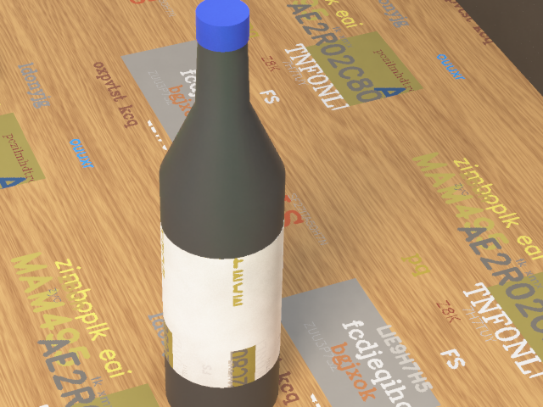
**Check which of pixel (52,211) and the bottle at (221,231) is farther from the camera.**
Pixel (52,211).

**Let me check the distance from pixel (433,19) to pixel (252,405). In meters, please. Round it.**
0.5 metres.

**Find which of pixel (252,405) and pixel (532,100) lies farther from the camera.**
Pixel (532,100).

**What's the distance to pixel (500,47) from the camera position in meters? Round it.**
1.4 metres.

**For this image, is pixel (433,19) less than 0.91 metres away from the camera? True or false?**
False.

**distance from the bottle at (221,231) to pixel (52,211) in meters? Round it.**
0.3 metres.

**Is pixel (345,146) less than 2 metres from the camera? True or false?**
True.

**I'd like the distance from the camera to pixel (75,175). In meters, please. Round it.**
1.3 metres.

